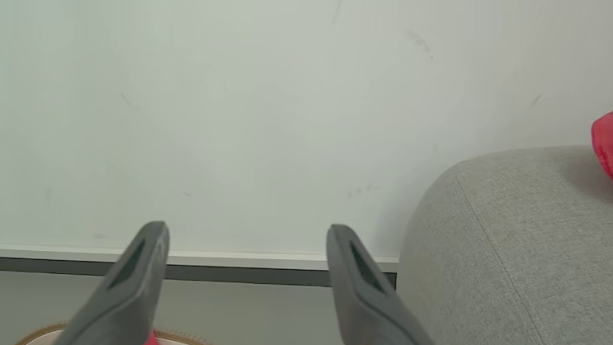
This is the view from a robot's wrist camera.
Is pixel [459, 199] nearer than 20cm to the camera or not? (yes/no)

no

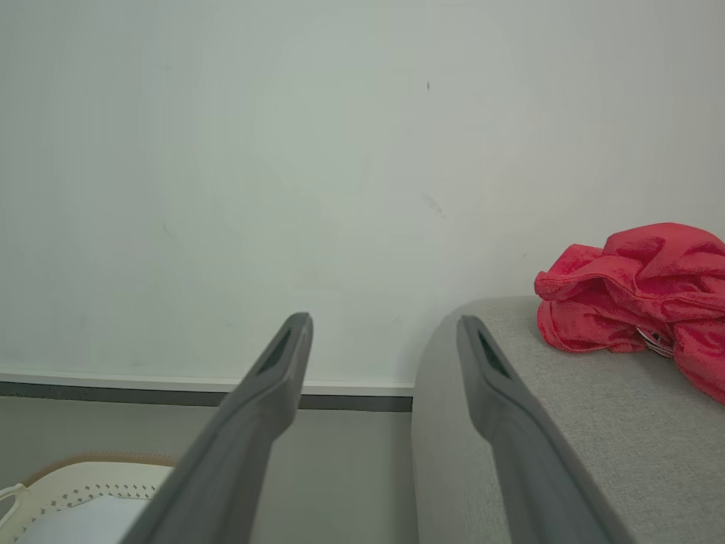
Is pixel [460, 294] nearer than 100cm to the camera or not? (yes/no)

yes

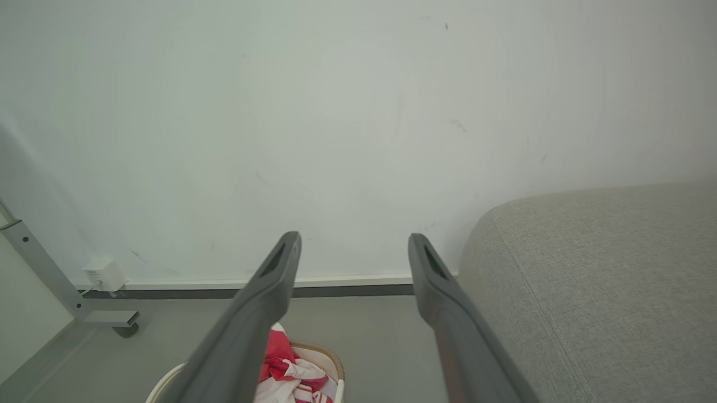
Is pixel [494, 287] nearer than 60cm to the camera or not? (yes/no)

yes

